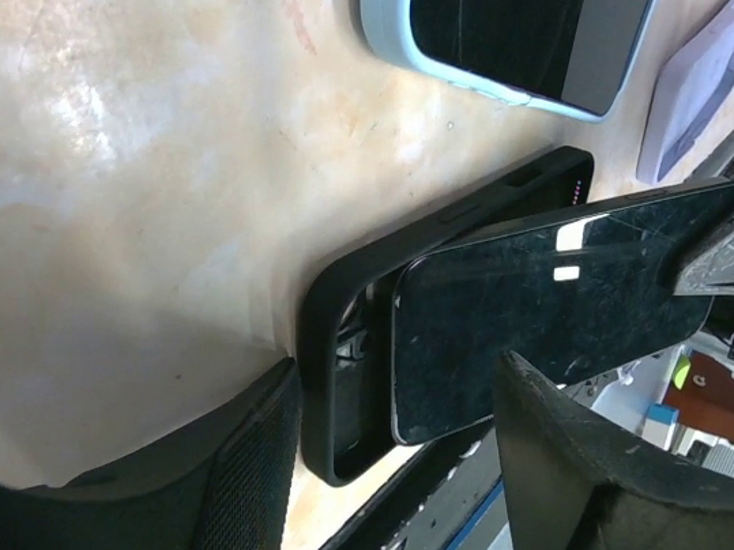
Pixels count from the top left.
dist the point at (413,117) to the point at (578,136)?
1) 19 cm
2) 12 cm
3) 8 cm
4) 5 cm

2

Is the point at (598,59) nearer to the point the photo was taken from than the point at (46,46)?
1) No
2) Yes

1

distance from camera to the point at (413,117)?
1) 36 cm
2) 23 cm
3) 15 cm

3

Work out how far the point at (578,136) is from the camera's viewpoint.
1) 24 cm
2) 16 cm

1

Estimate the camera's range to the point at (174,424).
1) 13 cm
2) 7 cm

1

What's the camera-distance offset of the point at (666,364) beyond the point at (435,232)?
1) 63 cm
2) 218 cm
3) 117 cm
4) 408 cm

1

